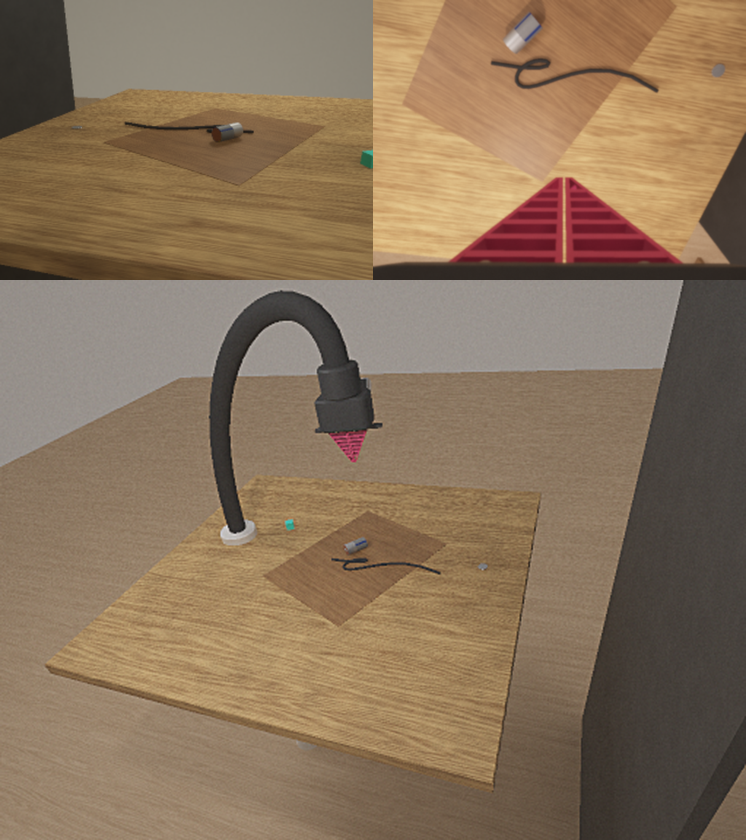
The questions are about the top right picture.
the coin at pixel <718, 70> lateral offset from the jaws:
Right by 22.9 centimetres.
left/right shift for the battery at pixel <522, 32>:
Left by 5.3 centimetres.
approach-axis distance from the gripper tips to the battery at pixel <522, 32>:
22.9 centimetres.
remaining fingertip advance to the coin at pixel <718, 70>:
26.3 centimetres.
